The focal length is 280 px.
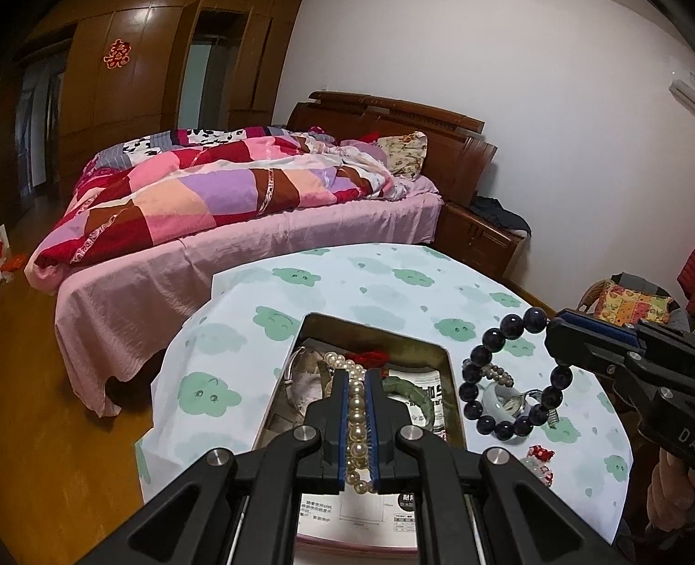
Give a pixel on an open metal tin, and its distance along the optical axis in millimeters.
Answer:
(448, 379), 245 millimeters

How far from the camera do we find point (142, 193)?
2.186 feet

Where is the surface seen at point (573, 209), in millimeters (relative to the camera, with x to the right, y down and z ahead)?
(1461, -514, 1366)

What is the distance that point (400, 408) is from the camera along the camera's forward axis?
91 mm

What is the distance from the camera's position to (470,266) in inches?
64.14

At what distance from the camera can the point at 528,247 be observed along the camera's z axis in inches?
65.40

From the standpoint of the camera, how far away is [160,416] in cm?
21.4

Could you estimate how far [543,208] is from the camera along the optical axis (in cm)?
151.4

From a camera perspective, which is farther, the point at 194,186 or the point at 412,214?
the point at 412,214

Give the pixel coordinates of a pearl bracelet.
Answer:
(358, 429)

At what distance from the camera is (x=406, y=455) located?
0.069m

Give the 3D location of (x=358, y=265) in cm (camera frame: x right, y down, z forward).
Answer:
(1.8, -2.8, 45.0)

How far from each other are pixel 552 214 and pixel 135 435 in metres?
2.398

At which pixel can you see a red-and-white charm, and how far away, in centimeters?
[541, 461], 20.1 centimeters

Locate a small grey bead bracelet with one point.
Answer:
(500, 376)

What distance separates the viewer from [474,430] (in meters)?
0.235

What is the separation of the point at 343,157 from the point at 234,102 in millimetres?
2144

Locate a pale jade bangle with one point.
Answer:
[500,403]

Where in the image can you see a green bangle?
(406, 387)

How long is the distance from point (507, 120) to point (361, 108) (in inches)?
47.91

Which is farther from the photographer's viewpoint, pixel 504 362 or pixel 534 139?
pixel 534 139

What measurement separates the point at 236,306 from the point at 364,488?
0.826ft
